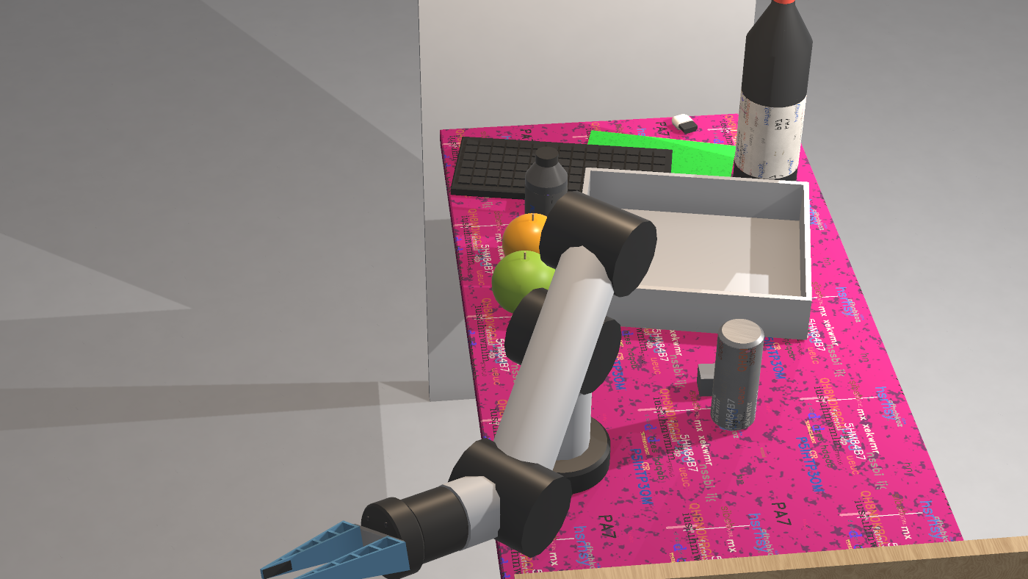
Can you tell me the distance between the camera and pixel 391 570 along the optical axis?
1773mm

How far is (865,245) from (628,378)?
64.50 inches

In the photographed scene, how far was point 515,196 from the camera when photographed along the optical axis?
260.3cm

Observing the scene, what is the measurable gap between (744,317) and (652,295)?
119 mm

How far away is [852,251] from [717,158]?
3.946ft

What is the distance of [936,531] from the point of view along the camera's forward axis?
2113 mm

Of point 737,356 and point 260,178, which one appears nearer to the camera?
point 737,356

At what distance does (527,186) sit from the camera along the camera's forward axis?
2503 millimetres

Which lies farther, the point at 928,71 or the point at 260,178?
the point at 928,71

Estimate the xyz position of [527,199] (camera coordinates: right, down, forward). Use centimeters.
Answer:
(1.8, -12.0, 251.5)

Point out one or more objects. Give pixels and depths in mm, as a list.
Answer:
- plug (684, 123): 2745 mm
- bin (715, 250): 2512 mm

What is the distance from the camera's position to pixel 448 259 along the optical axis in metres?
3.258

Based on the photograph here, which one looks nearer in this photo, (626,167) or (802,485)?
(802,485)

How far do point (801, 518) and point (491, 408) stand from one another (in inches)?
15.55

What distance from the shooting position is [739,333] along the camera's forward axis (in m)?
2.174

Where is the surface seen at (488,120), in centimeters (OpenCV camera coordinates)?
(-4.1, -27.7, 309.1)

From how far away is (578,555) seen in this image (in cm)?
208.0

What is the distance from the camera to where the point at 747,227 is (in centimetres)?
255.4
